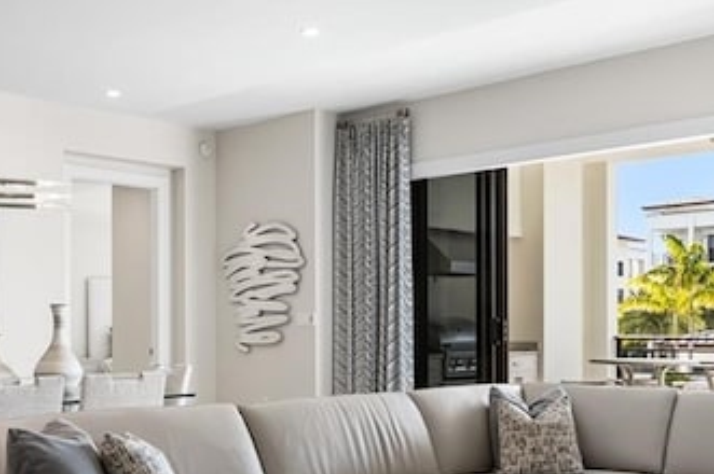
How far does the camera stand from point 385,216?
23.1 feet

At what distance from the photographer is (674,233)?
1240 cm

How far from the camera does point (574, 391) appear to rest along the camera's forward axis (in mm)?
4629

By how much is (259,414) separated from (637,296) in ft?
26.2

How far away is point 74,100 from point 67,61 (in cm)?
105

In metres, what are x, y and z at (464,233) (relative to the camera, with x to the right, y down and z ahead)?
(0.83, -0.02, 7.40)

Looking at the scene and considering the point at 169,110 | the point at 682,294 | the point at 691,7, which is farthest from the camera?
the point at 682,294

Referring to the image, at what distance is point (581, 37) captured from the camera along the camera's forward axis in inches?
221

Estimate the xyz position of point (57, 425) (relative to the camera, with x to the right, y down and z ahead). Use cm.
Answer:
(-98, 62, 312)

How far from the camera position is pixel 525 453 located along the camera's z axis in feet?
13.8

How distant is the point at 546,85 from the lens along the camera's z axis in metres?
6.38

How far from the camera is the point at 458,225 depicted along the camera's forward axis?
24.2 feet

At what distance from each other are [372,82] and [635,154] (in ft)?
10.5

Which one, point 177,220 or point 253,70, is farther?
point 177,220

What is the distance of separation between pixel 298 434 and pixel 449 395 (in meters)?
1.00

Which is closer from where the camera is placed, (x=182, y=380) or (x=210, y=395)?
(x=182, y=380)

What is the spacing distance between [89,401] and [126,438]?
54.5 inches

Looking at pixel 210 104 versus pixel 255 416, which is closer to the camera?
pixel 255 416

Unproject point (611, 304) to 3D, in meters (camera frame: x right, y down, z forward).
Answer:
(2.53, 0.68, 9.49)

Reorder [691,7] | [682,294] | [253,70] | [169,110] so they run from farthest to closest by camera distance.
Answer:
1. [682,294]
2. [169,110]
3. [253,70]
4. [691,7]

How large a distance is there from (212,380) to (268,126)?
212cm

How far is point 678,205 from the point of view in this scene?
12.1m

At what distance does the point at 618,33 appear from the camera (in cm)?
552
